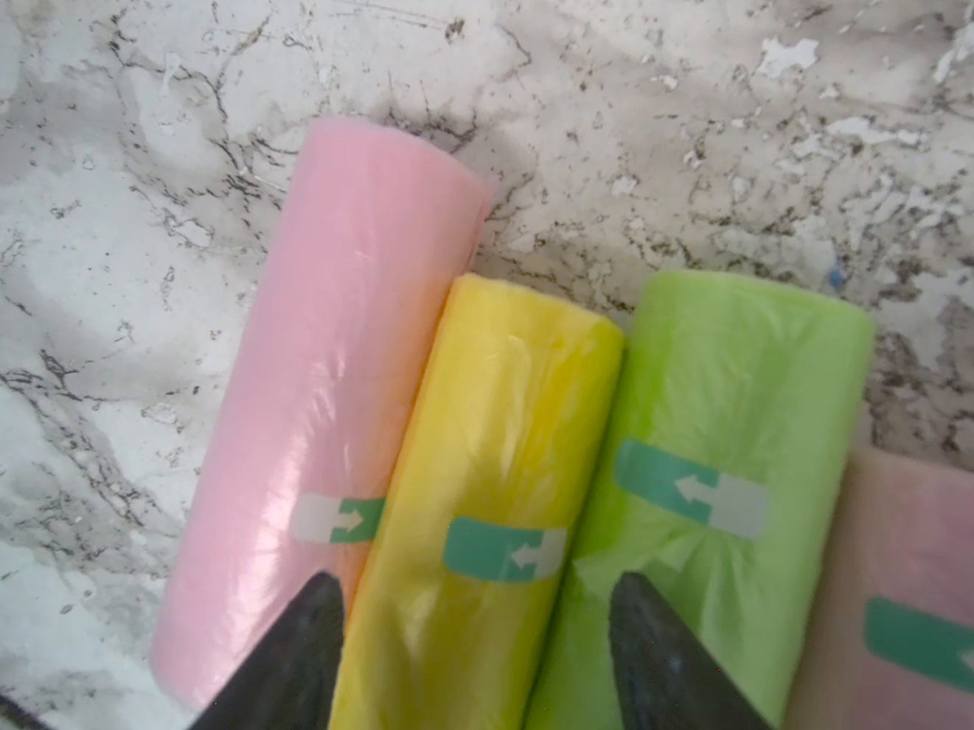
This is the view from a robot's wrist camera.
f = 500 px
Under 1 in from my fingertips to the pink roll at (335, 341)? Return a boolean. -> False
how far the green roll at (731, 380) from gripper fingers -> 2.6 in.
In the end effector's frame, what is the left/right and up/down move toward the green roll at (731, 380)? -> 2.0 in right, 1.4 in up.
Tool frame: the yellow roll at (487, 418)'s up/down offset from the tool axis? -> 1.0 in up.
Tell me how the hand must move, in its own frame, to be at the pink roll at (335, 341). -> 1.2 in left, 1.3 in up, 1.5 in forward.
